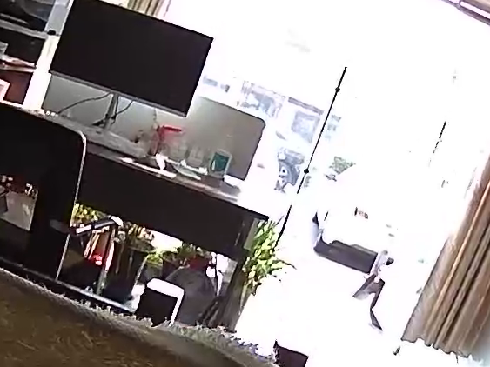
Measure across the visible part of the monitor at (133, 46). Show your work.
True span ≈ 33.9 cm
Opposite edges: (117, 94), (144, 14)
Span in the image = sqrt((144 - 117)^2 + (94 - 14)^2) = 84 px
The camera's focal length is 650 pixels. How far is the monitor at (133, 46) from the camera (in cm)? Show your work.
Distance = focal length * true span / span in the image = 650 * 33.9 / 84 = 262.3 cm
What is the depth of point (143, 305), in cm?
95.4
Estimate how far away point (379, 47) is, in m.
3.454
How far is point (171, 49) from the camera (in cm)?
250.1
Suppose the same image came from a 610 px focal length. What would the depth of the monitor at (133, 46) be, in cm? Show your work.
Distance = focal length * true span / span in the image = 610 * 33.9 / 84 = 246.2 cm
